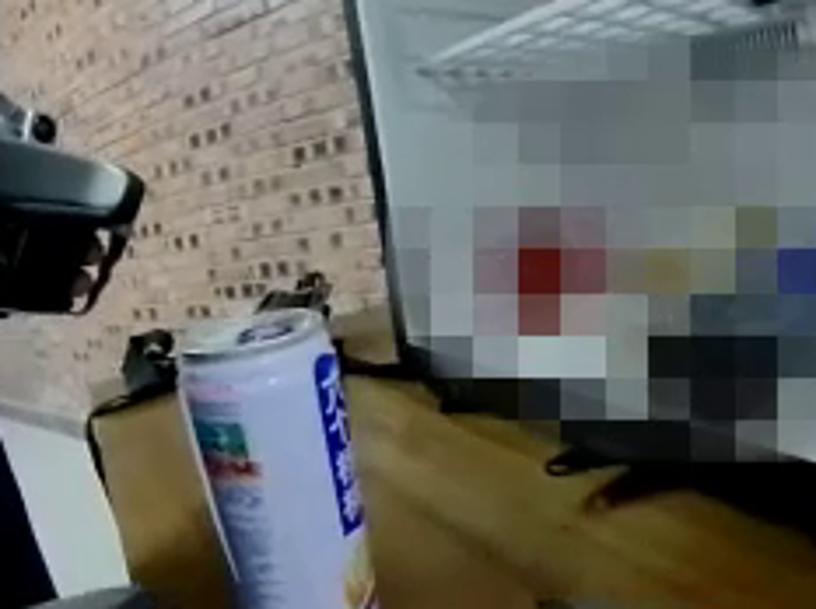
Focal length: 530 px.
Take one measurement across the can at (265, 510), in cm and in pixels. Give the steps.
Physical size ≈ 5.2 cm
Endpoints: (215, 524), (357, 486)
Size in pixels = √((357 - 215)² + (524 - 486)²) = 147 px
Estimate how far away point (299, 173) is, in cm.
143.3
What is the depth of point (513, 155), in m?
0.445
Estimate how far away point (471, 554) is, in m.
0.260
